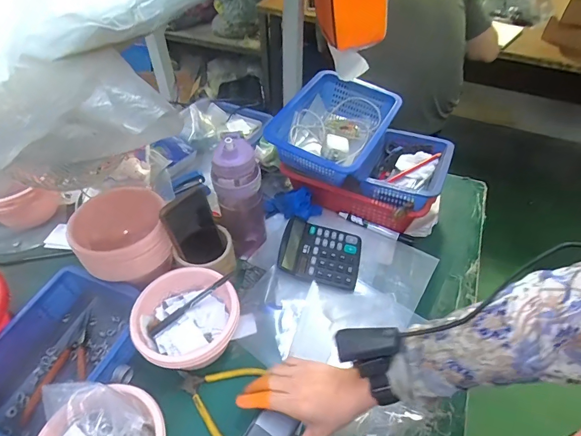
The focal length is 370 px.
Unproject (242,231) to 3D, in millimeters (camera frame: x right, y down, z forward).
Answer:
(-91, 26, 710)

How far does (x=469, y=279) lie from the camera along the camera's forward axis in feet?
2.270

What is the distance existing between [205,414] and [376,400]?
0.265 metres

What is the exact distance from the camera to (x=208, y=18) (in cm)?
227.7

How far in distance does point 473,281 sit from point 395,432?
1.040 feet

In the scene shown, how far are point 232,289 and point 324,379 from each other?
20.6cm

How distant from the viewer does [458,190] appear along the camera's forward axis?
2.957 feet

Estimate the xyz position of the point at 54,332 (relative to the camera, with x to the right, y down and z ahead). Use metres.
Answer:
(-0.392, 0.190, 0.625)

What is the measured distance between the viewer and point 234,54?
247.3 centimetres

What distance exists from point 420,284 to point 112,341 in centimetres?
54.6

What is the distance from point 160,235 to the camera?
60.5 centimetres

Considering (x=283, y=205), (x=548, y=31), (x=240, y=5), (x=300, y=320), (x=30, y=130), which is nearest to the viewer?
(x=30, y=130)

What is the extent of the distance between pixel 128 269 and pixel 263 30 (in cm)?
172.7

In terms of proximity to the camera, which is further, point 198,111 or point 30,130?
point 198,111

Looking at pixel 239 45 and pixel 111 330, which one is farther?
pixel 239 45

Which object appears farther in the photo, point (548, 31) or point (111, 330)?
point (548, 31)

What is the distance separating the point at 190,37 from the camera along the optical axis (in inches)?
96.71

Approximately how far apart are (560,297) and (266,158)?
2.174ft

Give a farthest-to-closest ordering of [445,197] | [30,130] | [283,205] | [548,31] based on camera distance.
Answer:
[548,31] → [445,197] → [283,205] → [30,130]

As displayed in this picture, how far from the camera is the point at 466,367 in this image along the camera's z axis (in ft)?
1.202

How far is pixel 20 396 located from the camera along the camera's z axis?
555mm

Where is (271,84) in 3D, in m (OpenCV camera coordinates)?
(-0.116, -0.805, 2.274)

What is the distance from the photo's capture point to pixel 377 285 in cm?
68.4
